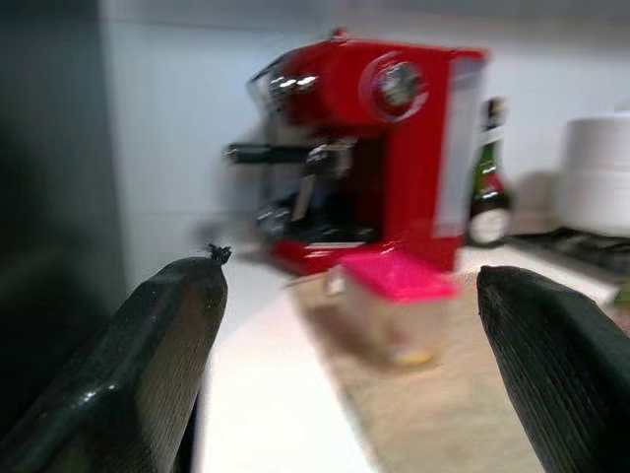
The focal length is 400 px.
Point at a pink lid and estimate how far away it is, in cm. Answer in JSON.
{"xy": [397, 276], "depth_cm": 30.1}
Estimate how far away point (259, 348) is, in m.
0.322
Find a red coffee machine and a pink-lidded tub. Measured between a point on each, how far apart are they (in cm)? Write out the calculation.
Red coffee machine: at (388, 110), depth ~ 45.4 cm
Pink-lidded tub: at (397, 298), depth ~ 26.8 cm
Gap across the image ~ 18.8 cm
Depth gap = 45.4 - 26.8 = 18.6 cm
Straight-line distance = sqrt(gap across the image**2 + depth gap**2) = sqrt(18.8**2 + 18.6**2) = 26.4 cm
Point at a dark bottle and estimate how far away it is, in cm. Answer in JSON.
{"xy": [490, 202], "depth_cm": 63.5}
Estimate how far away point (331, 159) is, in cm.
53.6
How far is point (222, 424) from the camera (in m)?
0.233
